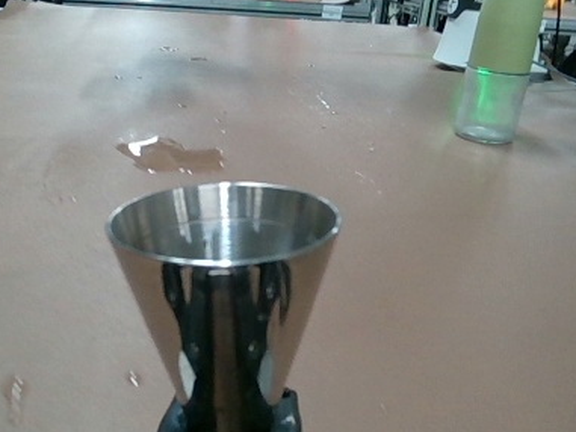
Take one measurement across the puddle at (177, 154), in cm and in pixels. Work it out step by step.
Actual size: about 9.7 cm
Edges: (123, 154), (221, 154)
Size in pixels = 221 - 123 = 98 px
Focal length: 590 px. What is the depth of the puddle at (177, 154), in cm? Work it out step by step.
Depth = focal length * actual size / size in pixels = 590 * 9.7 / 98 = 58.4 cm
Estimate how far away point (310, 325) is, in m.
0.339
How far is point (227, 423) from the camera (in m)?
0.126
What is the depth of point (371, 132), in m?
0.712
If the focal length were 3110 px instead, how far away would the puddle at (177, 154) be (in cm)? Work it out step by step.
Depth = focal length * actual size / size in pixels = 3110 * 9.7 / 98 = 307.8 cm
